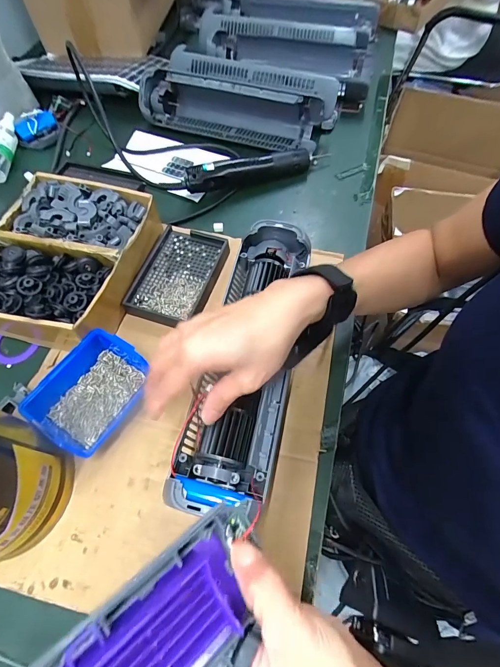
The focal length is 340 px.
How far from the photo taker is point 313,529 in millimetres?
318

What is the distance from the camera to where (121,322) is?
427 millimetres

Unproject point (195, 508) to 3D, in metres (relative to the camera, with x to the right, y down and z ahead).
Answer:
(-0.041, 0.132, 0.258)

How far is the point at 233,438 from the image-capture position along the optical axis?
311 mm

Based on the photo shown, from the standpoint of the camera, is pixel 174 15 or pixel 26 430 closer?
pixel 26 430

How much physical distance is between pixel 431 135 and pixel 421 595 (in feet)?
4.717

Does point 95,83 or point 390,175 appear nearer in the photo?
point 95,83

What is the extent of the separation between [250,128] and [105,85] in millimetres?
274

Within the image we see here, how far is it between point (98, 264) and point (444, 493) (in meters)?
0.406

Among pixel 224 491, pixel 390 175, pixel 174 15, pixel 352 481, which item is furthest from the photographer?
pixel 390 175

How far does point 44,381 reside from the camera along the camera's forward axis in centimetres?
33.7

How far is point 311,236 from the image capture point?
0.490 m

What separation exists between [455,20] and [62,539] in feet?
6.020

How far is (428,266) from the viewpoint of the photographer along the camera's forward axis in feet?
1.077

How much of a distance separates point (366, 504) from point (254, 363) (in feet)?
0.765

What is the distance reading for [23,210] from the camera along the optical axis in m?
0.427

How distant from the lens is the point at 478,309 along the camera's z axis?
0.260m

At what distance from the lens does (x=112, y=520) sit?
0.323 metres

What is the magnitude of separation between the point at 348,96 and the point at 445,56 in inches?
39.88

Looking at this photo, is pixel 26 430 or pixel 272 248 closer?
pixel 26 430

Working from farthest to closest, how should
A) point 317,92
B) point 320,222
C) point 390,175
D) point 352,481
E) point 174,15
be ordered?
point 390,175 > point 174,15 > point 317,92 > point 320,222 > point 352,481

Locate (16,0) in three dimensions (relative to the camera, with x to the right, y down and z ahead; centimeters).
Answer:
(-46.0, -65.7, 67.1)

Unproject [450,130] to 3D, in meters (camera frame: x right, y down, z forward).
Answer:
(0.756, -0.767, 1.297)
